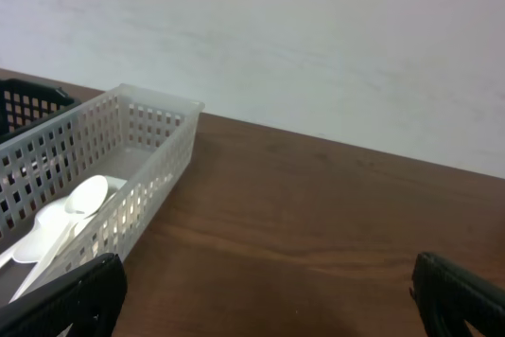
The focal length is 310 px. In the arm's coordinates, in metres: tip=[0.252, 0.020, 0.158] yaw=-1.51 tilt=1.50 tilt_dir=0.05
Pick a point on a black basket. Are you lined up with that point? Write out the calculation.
Black basket: pixel (8, 105)
Going straight down, the gripper lands: below the image
Offset right in the image ~ -0.307 m
Offset up in the image ~ 0.298 m
Image right, in the arm's axes = (cos(yaw), sin(yaw)) = (cos(-1.51), sin(-1.51)) = (0.061, -0.998)
Image up, in the arm's axes = (-sin(yaw), cos(yaw)) = (0.998, 0.061)
Move = offset right * image right + offset up * image up = -0.307 * (0.061, -0.998) + 0.298 * (0.998, 0.061) = (0.279, 0.325) m
New position = tip + move = (0.252, 0.020) + (0.279, 0.325) = (0.531, 0.345) m
Distance to move = sqrt(0.279**2 + 0.325**2) = 0.428 m
Lined up (within 0.02 m)? 0.428 >= 0.02, so no
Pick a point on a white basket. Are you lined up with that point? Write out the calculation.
White basket: pixel (121, 137)
Going straight down, the gripper lands: below the image
Offset right in the image ~ -0.187 m
Offset up in the image ~ 0.340 m
Image right, in the arm's axes = (cos(yaw), sin(yaw)) = (cos(-1.51), sin(-1.51)) = (0.061, -0.998)
Image up, in the arm's axes = (-sin(yaw), cos(yaw)) = (0.998, 0.061)
Move = offset right * image right + offset up * image up = -0.187 * (0.061, -0.998) + 0.340 * (0.998, 0.061) = (0.328, 0.207) m
New position = tip + move = (0.252, 0.020) + (0.328, 0.207) = (0.580, 0.227) m
Distance to move = sqrt(0.328**2 + 0.207**2) = 0.388 m
Lined up (within 0.02 m)? 0.388 >= 0.02, so no
